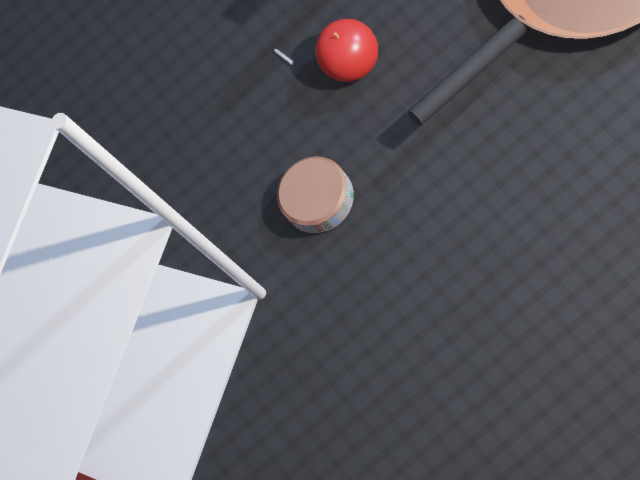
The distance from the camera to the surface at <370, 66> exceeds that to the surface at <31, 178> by 0.5 meters.
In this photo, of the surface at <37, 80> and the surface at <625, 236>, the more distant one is the surface at <37, 80>.
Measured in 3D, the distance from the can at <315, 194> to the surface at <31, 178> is 0.5 meters.
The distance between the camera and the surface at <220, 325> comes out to 1.8 meters.
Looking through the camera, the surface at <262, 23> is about 1.9 meters away.
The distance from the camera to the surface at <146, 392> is 1.8 meters.
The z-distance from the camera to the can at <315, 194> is 1.8 meters.
